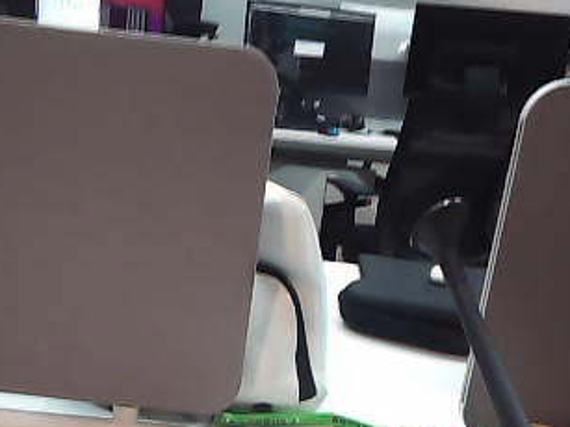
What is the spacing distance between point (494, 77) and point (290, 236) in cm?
254.3

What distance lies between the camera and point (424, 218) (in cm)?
72.0

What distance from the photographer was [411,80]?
3.451m

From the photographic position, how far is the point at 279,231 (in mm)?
796

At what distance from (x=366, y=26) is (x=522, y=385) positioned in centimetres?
363.0

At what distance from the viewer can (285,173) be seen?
412.6 cm

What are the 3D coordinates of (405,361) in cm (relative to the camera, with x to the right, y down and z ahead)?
(14.8, 18.2, 104.3)

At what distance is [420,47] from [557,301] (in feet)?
9.422

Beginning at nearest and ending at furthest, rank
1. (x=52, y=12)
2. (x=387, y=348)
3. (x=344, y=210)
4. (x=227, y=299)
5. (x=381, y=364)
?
(x=227, y=299)
(x=381, y=364)
(x=387, y=348)
(x=344, y=210)
(x=52, y=12)

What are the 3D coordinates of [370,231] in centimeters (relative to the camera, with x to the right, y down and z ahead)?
(35.5, 7.6, 358.3)

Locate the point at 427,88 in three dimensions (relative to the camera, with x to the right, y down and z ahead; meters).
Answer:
(0.517, -0.452, 3.224)

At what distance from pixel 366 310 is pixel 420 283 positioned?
14.4 centimetres

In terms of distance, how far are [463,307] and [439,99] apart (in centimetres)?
257.9

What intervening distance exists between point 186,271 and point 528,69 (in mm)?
2903

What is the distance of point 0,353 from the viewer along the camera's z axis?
0.726 metres

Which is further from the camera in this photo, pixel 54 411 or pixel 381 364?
pixel 381 364

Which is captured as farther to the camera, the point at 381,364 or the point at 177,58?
the point at 381,364

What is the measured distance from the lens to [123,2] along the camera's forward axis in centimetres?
432.7

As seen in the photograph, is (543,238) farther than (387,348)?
No

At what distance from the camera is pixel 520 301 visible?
745 mm

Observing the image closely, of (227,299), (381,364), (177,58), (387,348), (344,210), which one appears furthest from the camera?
(344,210)

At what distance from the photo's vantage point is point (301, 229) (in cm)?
80.4

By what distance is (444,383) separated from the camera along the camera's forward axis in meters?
0.980
